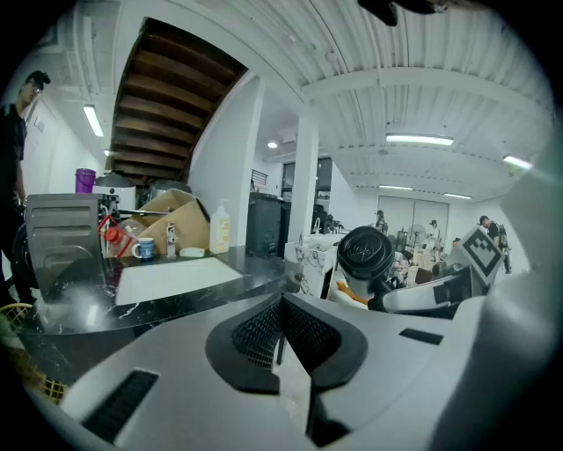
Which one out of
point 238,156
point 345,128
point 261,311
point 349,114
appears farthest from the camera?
point 345,128

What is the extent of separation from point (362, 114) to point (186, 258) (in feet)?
9.326

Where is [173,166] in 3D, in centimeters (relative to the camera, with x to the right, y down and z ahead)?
(-183.6, -104.1, 180.7)

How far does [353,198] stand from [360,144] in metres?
2.937

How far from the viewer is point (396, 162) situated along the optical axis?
2634 mm

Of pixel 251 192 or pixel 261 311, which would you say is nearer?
pixel 261 311

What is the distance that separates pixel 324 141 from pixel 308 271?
250.6cm

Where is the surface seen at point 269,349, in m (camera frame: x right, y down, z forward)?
(-0.008, 0.094, 0.080)

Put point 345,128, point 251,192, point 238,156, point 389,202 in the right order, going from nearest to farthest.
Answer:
point 238,156
point 251,192
point 345,128
point 389,202

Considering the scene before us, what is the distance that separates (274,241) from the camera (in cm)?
166.1

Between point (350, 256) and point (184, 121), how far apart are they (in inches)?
89.76

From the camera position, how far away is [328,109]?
1686mm

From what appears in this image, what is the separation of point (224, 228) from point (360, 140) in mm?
3160

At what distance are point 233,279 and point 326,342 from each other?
46.5cm

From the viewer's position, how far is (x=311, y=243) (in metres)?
1.639

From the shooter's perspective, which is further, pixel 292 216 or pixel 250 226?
pixel 292 216

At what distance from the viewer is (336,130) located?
221.3 centimetres

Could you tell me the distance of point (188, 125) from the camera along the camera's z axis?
136.6 cm

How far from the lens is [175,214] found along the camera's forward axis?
56.9 centimetres

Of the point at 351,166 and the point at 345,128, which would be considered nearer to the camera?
the point at 345,128

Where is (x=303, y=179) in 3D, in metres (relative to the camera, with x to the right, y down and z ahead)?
(0.308, -0.624, 1.684)

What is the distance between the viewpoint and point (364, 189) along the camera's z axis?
473.3cm

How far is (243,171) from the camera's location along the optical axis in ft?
3.706
